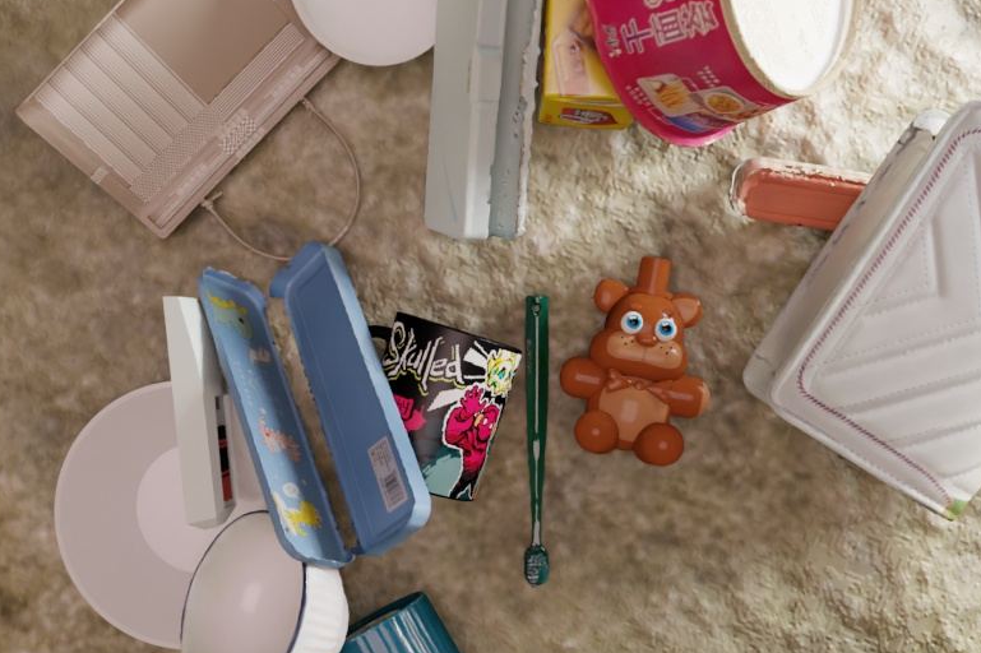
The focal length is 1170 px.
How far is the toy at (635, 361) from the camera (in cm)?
72.8
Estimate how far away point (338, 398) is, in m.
0.661
